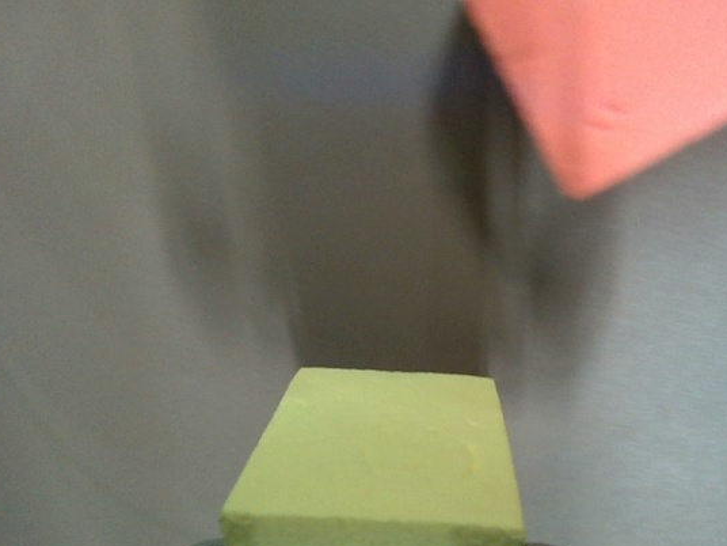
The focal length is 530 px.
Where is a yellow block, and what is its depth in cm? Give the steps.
Pixel: (372, 526)
Opposite edges: (224, 510), (520, 510)
Apparent span = 520 - 224 = 296 px
Actual span ≈ 5.8 cm
Depth = focal length × actual span / apparent span = 530 × 5.8 / 296 = 10.4 cm
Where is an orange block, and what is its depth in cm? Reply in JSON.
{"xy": [616, 82], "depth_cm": 8.8}
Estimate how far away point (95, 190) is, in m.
0.189
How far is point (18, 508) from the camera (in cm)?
26.6
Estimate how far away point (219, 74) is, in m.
0.163
